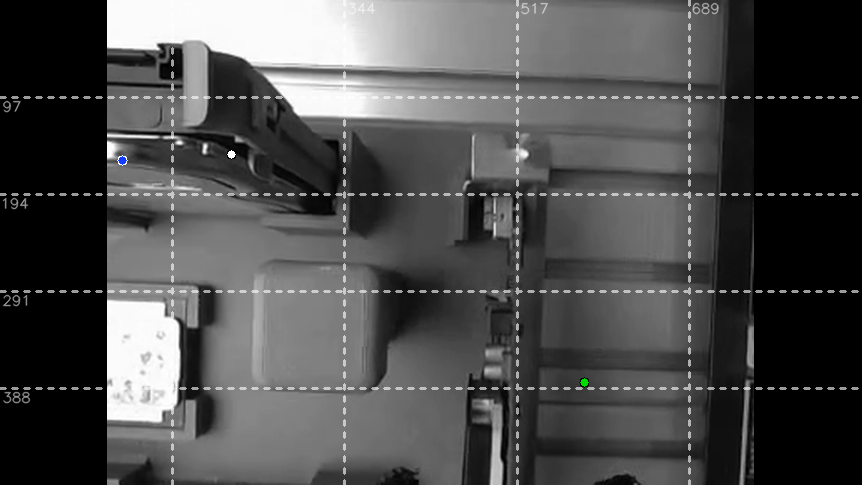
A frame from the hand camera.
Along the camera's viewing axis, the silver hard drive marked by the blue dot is six inches out.
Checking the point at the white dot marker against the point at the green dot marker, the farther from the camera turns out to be the point at the green dot marker.
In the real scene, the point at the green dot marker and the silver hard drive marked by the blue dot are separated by eight inches, point to point.
